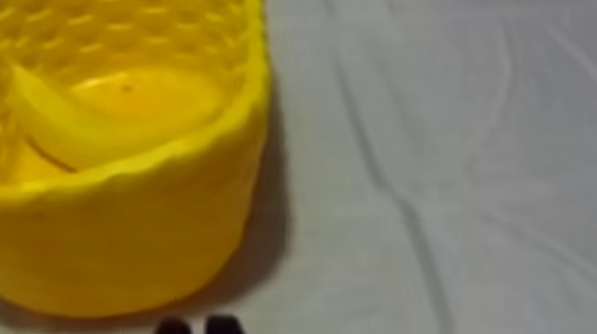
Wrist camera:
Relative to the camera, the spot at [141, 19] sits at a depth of forty centimetres.
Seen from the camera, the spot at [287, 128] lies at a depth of thirty-nine centimetres.
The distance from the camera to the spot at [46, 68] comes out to forty centimetres.
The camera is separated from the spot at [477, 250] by thirty-two centimetres.
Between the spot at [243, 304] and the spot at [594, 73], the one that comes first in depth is the spot at [243, 304].
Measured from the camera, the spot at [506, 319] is twenty-nine centimetres away.
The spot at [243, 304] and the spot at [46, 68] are twenty-one centimetres apart.
